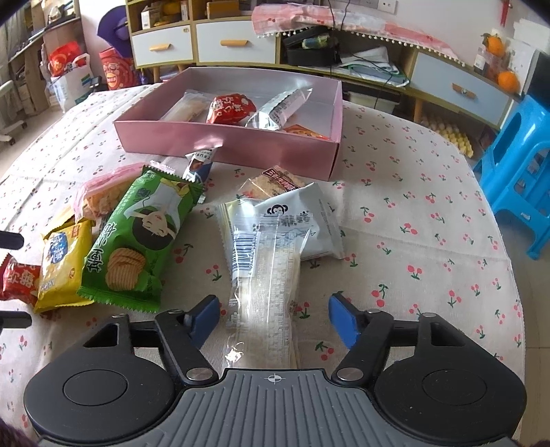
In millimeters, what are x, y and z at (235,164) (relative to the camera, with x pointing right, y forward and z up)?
(-41, 250, 73)

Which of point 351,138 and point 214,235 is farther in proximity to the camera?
point 351,138

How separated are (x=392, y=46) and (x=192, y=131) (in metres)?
1.03

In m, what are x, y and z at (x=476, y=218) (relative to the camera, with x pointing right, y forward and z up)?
(0.222, 0.220, 0.020)

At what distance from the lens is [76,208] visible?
6.43 inches

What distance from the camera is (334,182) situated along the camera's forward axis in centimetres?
24.0

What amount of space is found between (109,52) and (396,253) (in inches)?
64.48

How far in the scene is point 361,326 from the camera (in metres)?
0.09

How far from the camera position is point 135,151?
0.26 metres

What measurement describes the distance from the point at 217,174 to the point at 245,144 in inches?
1.60

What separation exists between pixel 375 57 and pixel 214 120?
2.903ft

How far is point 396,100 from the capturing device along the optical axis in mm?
857

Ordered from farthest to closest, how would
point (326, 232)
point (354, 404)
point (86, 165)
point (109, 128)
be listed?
point (109, 128)
point (86, 165)
point (326, 232)
point (354, 404)

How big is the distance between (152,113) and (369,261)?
319mm

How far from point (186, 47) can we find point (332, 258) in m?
1.18

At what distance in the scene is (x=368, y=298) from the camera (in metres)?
0.17

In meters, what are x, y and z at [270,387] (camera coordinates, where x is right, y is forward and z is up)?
(-0.001, 0.052, -0.035)

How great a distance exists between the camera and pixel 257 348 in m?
0.12

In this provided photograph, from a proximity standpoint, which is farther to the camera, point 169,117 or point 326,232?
point 169,117

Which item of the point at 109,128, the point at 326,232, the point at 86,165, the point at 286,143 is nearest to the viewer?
the point at 326,232

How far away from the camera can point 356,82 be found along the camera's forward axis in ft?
2.79

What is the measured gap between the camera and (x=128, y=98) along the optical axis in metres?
0.38

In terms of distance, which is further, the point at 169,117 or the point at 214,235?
the point at 169,117
